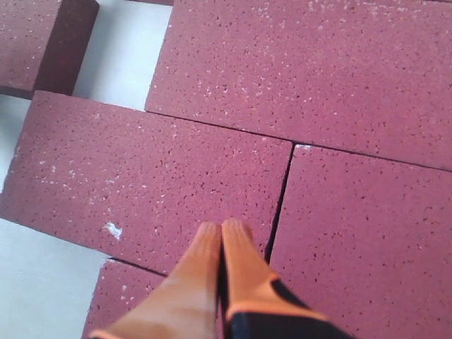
> In the direction the fingers point, how far is the brick at [363, 244] ahead of the jaws? Report lengths in inches. Format: JSON
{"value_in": 3.7}
> Give me the side offset to the brick at [363, 244], measured from the fingertips. Report lengths in inches. Format: JSON Use signs: + is right.
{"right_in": 3.7}
